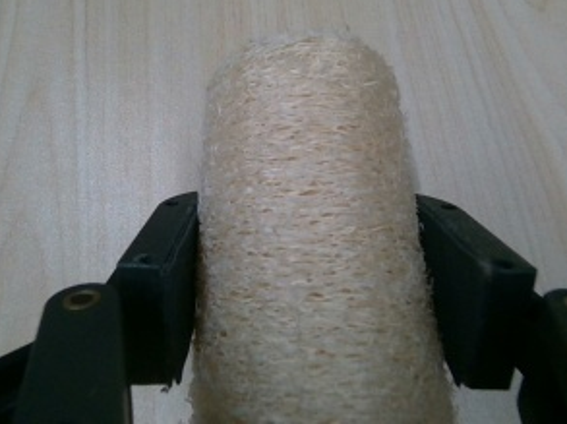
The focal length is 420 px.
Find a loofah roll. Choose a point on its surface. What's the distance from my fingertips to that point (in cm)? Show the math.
Where the fingertips would meet: pixel (295, 216), depth ≈ 11.2 cm
Loofah roll: pixel (318, 351), depth ≈ 6.2 cm
Ahead = object depth - fingertip depth = 6.2 - 11.2 = -5.0 cm
Right of the fingertips ≈ -0.1 cm
Down from the fingertips ≈ 1.7 cm
Distance = √(ahead² + right² + down²) = √((-5.0)² + (-0.1)² + 1.7²) = 5.3 cm
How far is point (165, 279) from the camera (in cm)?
6.6
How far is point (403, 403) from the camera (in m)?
0.063
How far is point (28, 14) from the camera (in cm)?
14.4
